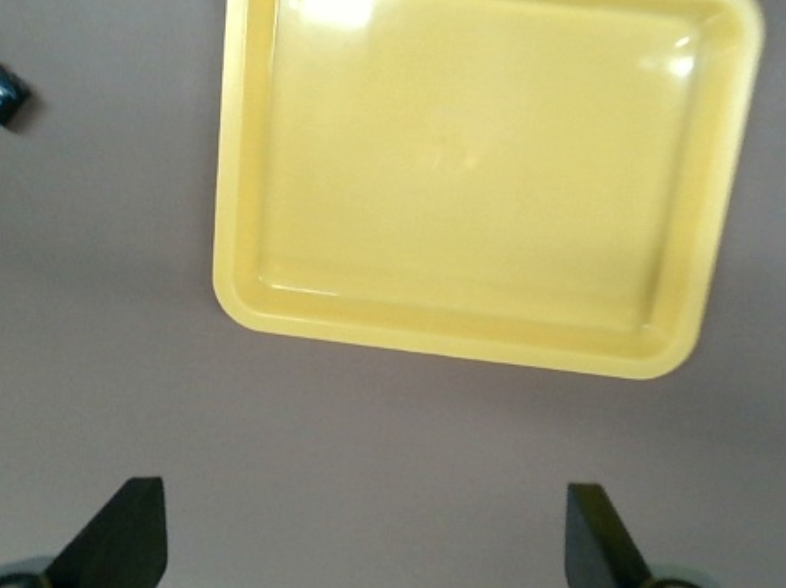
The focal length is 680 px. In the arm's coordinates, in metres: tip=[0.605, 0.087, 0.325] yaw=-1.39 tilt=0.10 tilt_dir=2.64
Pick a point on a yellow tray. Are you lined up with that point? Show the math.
Yellow tray: at (483, 161)
Spot straight below the gripper: (424, 245)
Offset right in the image ≈ 0.041 m
Offset up in the image ≈ 0.059 m
Image right, in the arm's axes = (cos(yaw), sin(yaw)) = (cos(-1.39), sin(-1.39)) = (0.180, -0.984)
Image up, in the arm's axes = (-sin(yaw), cos(yaw)) = (0.984, 0.180)
Move = offset right · image right + offset up · image up = 0.041 · (0.180, -0.984) + 0.059 · (0.984, 0.180) = (0.065, -0.030) m
Target = tip + move = (0.605, 0.087) + (0.065, -0.030) = (0.670, 0.057) m
Length of the move = √(0.065² + (-0.030)²) = 0.072 m
Lined up (within 0.02 m)? 0.072 ≥ 0.02, so no
